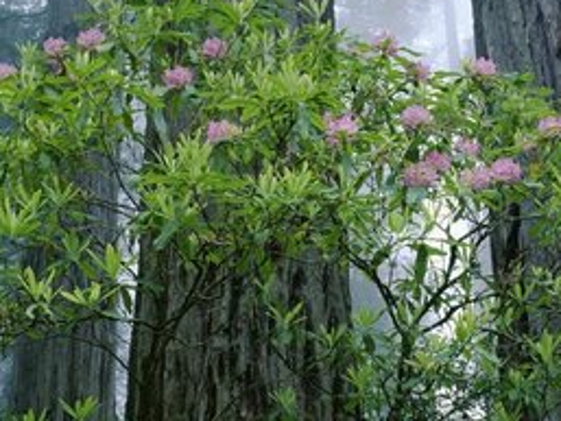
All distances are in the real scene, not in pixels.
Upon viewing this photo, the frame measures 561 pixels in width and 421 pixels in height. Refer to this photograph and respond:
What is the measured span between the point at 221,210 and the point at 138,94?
1.07 feet

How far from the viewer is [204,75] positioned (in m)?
2.35

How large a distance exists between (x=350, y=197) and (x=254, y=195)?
0.20 m

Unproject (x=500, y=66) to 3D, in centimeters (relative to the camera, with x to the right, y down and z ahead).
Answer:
(82, -54, 354)

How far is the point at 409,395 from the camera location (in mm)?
2238

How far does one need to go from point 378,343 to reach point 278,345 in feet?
1.23

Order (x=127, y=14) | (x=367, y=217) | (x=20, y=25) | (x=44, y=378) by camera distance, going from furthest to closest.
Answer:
(x=20, y=25)
(x=44, y=378)
(x=127, y=14)
(x=367, y=217)

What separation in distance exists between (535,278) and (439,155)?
16.6 inches

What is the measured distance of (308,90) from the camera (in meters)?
2.00

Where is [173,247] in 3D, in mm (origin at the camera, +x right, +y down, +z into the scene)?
(-269, 93, 2431)

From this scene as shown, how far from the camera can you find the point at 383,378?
2333mm

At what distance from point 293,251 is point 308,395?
0.86 m

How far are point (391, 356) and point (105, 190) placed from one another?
5.60 m

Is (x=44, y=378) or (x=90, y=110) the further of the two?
(x=44, y=378)

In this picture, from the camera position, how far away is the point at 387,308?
2.35 m

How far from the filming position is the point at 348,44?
8.27 ft

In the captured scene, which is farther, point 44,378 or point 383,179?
point 44,378

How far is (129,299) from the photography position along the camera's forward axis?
2111 mm

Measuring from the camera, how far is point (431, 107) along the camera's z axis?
7.65ft

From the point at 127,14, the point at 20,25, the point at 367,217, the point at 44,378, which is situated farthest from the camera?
the point at 20,25

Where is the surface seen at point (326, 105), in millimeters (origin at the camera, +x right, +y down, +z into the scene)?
(102, -234, 2136)

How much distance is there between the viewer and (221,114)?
2407mm
